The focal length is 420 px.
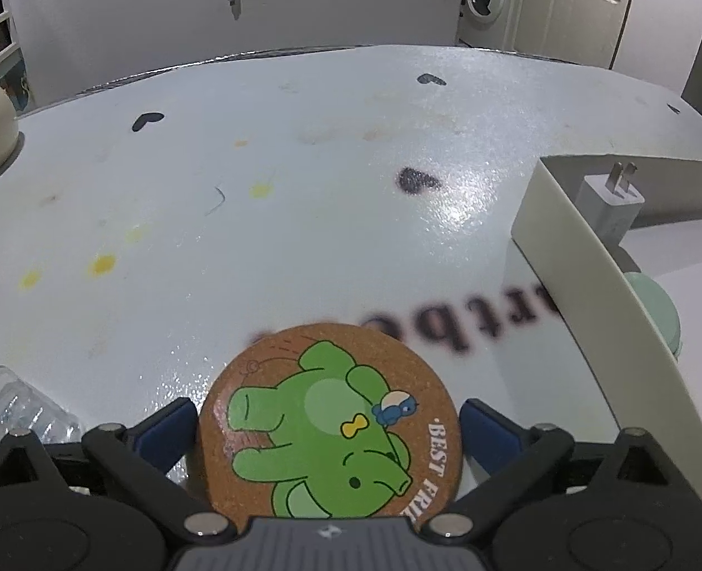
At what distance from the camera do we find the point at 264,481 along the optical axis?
119 millimetres

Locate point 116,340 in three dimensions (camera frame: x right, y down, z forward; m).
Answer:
(-0.107, 0.024, 0.166)

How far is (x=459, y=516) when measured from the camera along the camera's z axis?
2.42 inches

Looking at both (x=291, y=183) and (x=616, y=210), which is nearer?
(x=616, y=210)

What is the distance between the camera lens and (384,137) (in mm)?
279

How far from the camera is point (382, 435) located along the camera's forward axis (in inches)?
5.12

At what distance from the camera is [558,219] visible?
0.570 feet

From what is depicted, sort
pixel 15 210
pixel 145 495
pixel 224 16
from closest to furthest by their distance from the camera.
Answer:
pixel 145 495 < pixel 15 210 < pixel 224 16

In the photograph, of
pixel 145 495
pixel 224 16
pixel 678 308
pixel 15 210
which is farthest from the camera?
pixel 224 16

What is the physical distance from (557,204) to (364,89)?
0.22m

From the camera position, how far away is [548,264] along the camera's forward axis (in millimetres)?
190

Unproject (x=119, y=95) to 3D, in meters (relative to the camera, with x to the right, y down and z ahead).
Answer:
(-0.223, -0.191, 0.332)

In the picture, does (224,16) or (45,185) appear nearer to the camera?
(45,185)

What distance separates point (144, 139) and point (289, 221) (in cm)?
15.6

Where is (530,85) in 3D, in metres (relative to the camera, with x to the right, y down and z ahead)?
(0.191, -0.213, 0.375)

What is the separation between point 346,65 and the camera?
36.4 centimetres

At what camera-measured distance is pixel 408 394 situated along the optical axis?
13.9 cm

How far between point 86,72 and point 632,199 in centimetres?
109.9

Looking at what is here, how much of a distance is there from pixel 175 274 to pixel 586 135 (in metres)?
0.35

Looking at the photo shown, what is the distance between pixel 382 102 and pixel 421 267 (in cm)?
17.8

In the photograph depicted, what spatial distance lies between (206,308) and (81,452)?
10.5cm

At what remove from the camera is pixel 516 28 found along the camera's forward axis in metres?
2.05

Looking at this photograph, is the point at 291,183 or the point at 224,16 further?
the point at 224,16
